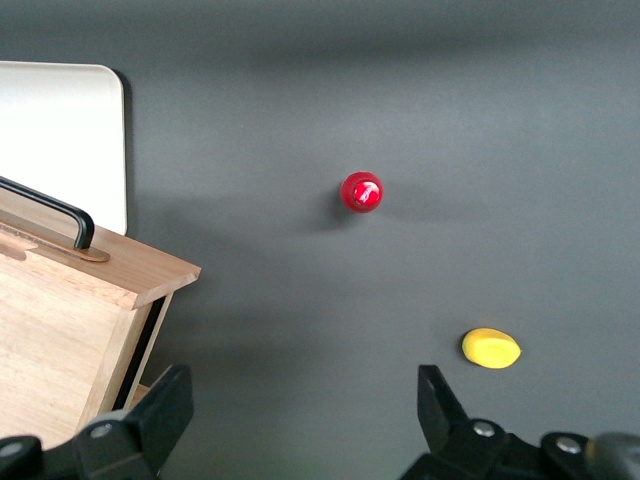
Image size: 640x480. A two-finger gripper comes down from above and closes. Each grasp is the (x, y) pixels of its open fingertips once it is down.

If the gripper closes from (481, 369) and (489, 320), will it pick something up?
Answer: Yes

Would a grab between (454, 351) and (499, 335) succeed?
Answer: No

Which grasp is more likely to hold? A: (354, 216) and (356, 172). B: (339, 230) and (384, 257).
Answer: A

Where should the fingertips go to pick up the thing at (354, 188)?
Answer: [[362, 168], [365, 220]]

